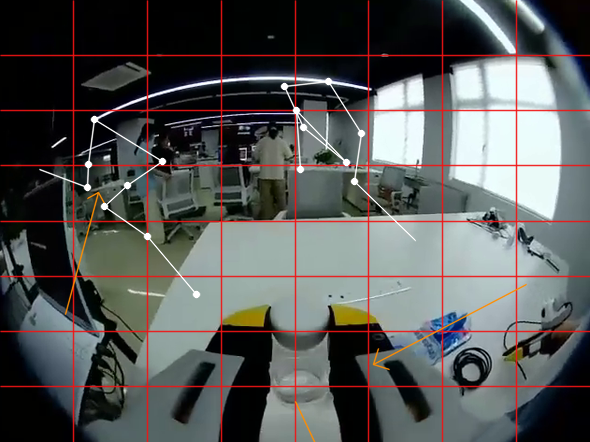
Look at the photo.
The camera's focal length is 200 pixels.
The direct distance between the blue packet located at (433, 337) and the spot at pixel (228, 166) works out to two hundred fifty-four centimetres.
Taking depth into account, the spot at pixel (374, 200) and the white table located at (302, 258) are two hundred fifty-four centimetres apart.
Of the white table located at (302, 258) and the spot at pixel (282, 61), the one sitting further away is the spot at pixel (282, 61).
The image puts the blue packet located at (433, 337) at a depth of thirty centimetres.
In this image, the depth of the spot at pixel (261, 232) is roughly eighty-seven centimetres.
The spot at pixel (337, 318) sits nine centimetres from the camera.
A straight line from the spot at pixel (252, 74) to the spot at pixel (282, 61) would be sixty-five centimetres long.
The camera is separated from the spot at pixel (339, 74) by three hundred forty centimetres.
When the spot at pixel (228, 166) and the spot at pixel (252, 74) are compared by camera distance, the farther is the spot at pixel (252, 74).
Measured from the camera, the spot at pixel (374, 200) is two hundred eighty-seven centimetres away.
